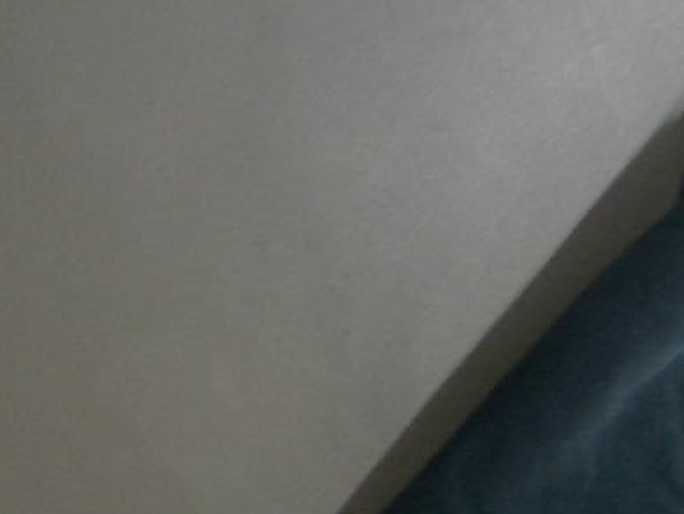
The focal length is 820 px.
[INFO] far object pixel (23, 451) vs pixel (582, 439): pixel (582, 439)
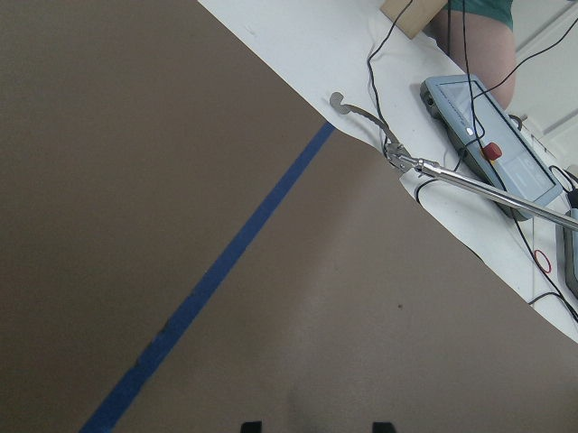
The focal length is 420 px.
[INFO] far object pixel (316, 235) vs pixel (208, 22): pixel (208, 22)
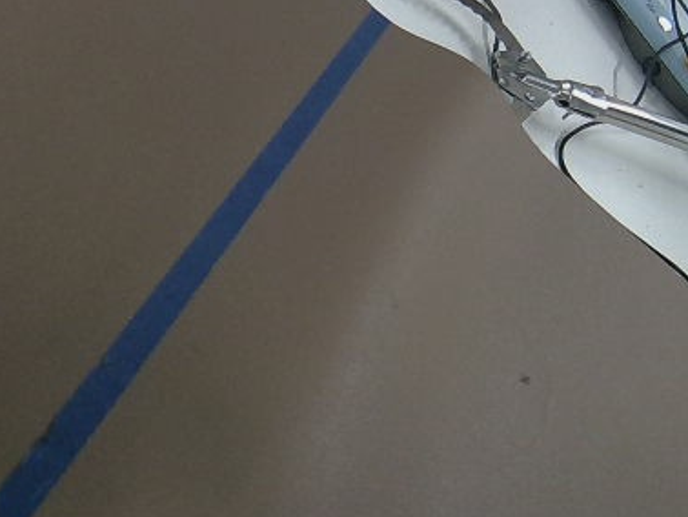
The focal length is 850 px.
[INFO] far object pixel (19, 106) vs pixel (303, 13): pixel (303, 13)
